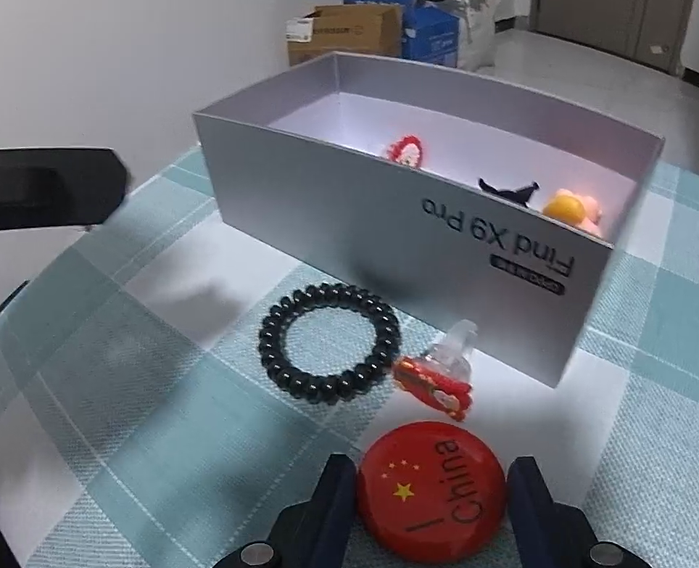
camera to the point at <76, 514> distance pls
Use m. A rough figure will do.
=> 0.12 meters
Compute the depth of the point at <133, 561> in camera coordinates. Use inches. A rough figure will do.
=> 4 inches
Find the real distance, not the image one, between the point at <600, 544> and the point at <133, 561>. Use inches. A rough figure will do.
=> 5 inches
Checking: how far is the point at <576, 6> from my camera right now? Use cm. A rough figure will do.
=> 185 centimeters
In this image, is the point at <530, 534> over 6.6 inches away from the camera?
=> No
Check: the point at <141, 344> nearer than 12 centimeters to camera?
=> No
